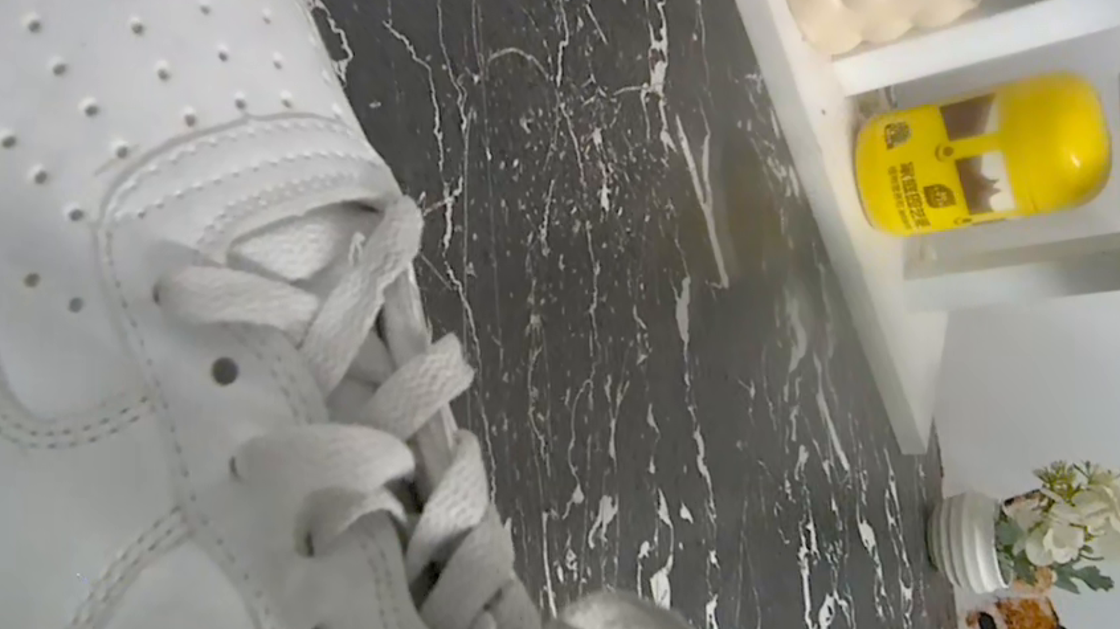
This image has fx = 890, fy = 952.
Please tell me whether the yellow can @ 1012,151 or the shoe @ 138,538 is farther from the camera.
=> yellow can
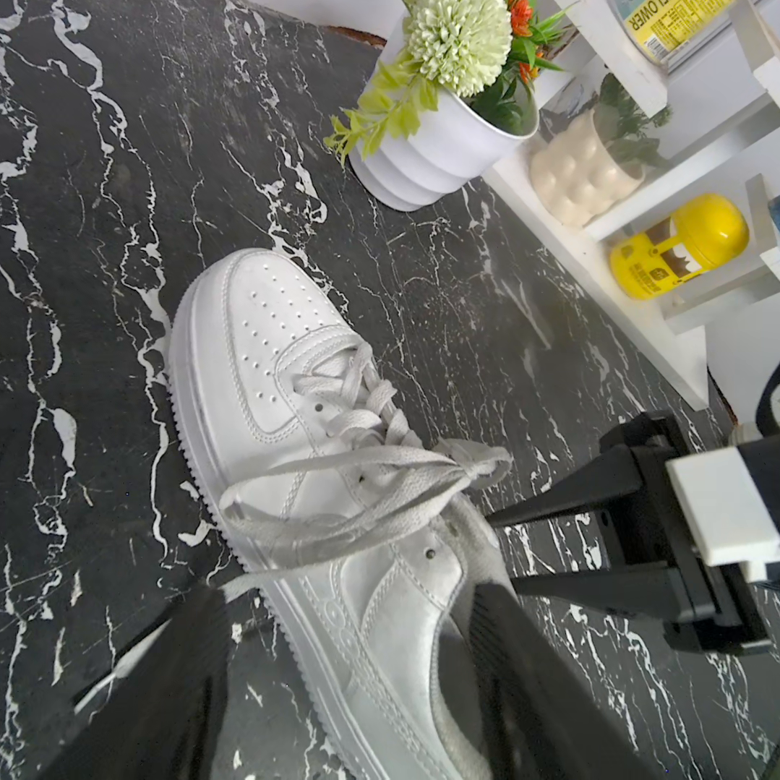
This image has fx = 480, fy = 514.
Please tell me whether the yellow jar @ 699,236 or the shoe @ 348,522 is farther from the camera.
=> yellow jar
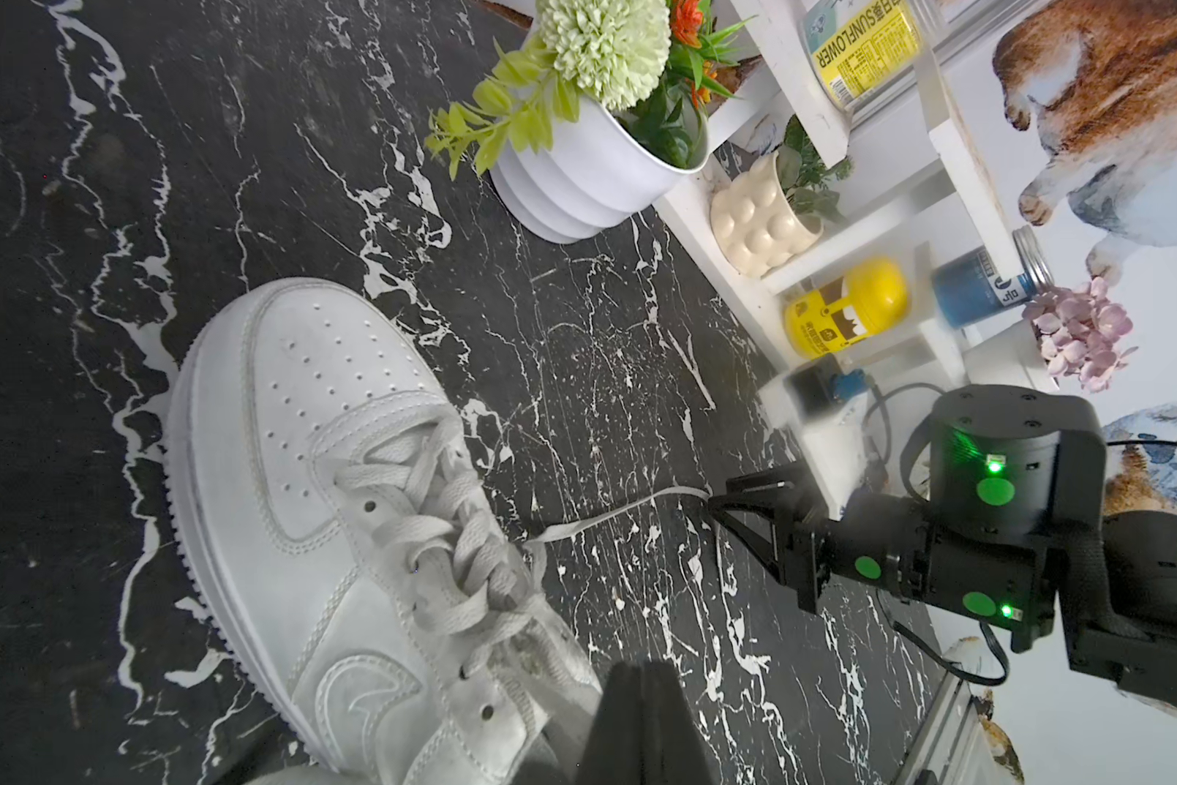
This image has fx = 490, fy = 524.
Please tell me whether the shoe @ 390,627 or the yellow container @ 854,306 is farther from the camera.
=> yellow container
